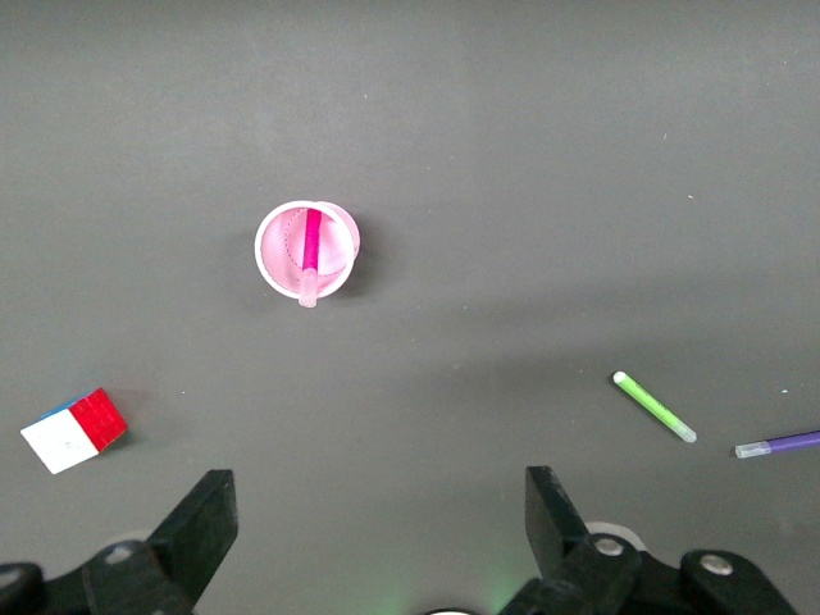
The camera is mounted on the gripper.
* **fingertip plane to the pink marker at (x=309, y=285):** 11.8 in.
* **lateral correction for the pink marker at (x=309, y=285):** Left.
